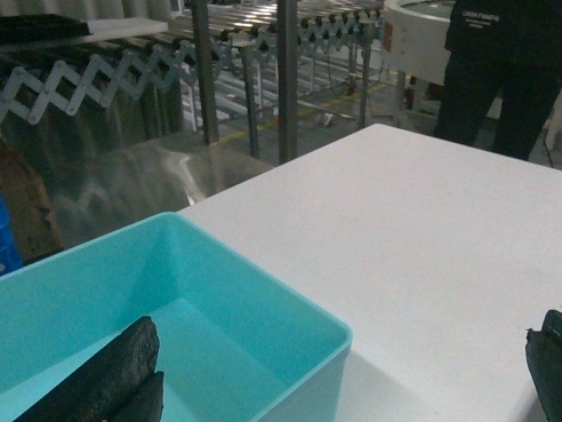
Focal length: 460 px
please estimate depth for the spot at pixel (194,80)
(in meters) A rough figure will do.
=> 1.78 m.
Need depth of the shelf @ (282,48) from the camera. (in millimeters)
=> 1180 mm.
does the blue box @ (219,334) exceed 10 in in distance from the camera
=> Yes.
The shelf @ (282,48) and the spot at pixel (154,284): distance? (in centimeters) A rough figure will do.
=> 87 cm.
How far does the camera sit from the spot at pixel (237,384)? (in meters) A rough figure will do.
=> 0.40 m.
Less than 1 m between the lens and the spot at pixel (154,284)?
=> Yes.
